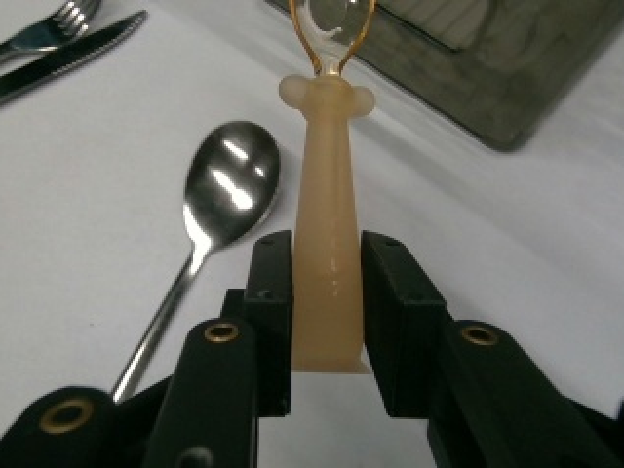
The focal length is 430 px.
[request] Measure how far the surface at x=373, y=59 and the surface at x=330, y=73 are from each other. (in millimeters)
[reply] 63
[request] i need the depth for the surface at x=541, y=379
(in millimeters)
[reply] 61
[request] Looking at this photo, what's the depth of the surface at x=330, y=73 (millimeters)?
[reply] 136
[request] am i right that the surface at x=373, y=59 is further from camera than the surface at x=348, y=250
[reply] yes
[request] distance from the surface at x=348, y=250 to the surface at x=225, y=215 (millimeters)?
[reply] 75
